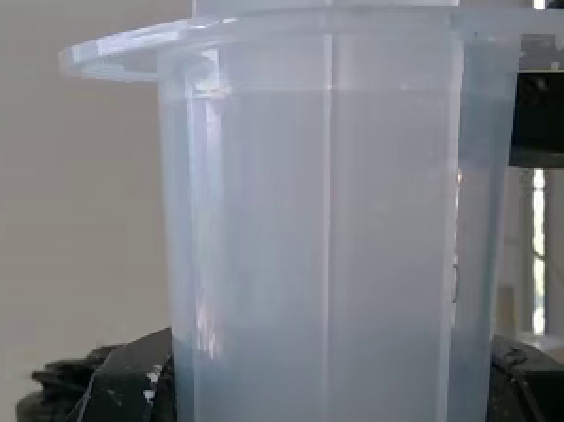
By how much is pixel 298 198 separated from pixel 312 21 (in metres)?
0.02

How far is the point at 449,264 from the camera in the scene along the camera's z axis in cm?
7.4

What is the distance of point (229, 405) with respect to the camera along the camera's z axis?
7.8 cm

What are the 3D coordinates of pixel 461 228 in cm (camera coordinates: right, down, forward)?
(1.8, 0.2, 7.4)

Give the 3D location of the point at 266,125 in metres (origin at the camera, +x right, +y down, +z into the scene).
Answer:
(-0.001, -0.008, 0.072)

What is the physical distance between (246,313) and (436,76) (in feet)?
0.10

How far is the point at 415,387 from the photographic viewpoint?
0.07m

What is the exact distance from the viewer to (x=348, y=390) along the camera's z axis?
7.4cm

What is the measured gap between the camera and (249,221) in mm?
74

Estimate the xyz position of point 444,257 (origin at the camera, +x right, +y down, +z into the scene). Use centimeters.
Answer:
(1.6, 0.5, 7.4)

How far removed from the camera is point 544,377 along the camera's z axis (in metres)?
0.08

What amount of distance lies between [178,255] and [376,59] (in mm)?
29

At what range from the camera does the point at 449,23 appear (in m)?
0.07

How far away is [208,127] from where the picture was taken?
0.08 metres

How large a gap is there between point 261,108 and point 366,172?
0.46 inches

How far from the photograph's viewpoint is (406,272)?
0.07 metres
